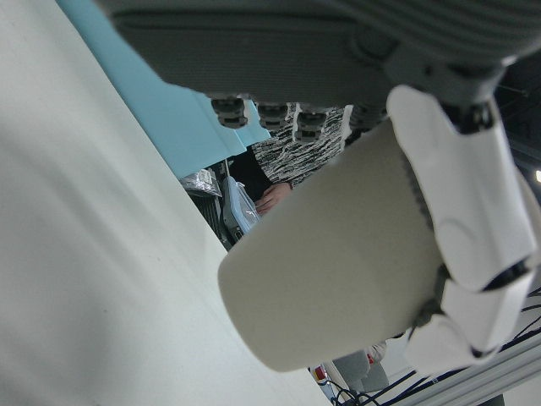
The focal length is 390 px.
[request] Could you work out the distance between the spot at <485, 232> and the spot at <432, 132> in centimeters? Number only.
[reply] 2.2
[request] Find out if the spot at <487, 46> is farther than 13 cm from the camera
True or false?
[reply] false
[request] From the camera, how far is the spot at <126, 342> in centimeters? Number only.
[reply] 21.0
